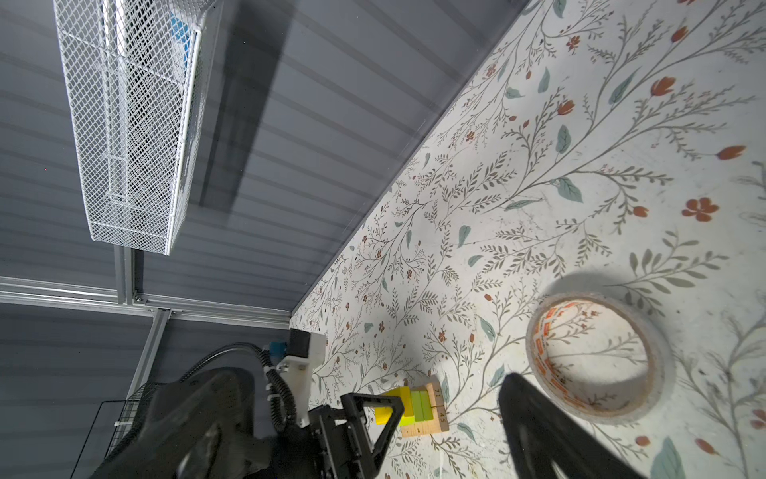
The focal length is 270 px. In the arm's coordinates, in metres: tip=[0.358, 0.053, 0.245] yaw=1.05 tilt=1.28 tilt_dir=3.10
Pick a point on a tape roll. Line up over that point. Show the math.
Tape roll: at (599, 356)
Where the gripper would land: (624, 396)
Offset right in the picture ≈ -0.005 m
Offset up in the picture ≈ 0.027 m
Picture right, in the arm's axes = (cos(yaw), sin(yaw)) = (cos(1.05), sin(1.05)) = (0.498, 0.867)
Picture up, in the arm's axes = (-sin(yaw), cos(yaw)) = (-0.867, 0.498)
Move = offset right × picture right + offset up × picture up = -0.005 × (0.498, 0.867) + 0.027 × (-0.867, 0.498) = (-0.026, 0.009) m
Target = tip + move = (0.358, 0.053) + (-0.026, 0.009) = (0.332, 0.062) m
Distance to move = √((-0.026)² + 0.009²) = 0.028 m
Lined up before moving (within 0.02 m)? 0.028 ≥ 0.02, so no
